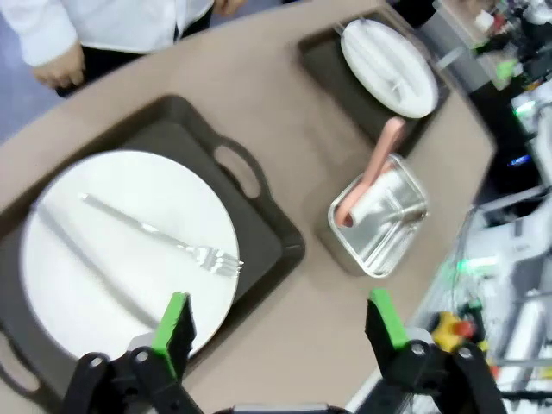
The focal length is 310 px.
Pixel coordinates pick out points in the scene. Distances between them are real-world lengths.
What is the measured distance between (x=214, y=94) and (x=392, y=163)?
30.0 centimetres

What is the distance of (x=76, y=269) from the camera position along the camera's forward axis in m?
0.299

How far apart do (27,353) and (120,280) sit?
0.517 ft

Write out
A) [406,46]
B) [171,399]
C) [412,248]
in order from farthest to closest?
[406,46] → [412,248] → [171,399]

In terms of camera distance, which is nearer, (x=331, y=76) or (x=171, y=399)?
(x=171, y=399)

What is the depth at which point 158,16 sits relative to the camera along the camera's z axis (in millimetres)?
450

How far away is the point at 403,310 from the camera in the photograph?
1.562ft

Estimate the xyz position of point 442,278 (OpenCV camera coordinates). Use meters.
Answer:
(0.443, 0.176, 0.740)

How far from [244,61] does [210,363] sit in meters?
0.452

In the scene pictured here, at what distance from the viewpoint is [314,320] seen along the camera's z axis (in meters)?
0.411

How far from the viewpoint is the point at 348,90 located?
54.7cm

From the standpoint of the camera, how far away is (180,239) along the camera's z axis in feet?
1.168

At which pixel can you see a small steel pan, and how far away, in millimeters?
(379, 216), 503 millimeters

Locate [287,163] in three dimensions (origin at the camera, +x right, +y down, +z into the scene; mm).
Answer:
(18, -71, 458)

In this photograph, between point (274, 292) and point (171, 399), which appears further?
point (274, 292)

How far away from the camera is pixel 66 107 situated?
34.8 cm

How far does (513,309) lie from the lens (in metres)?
0.875

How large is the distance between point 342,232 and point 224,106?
0.258 meters
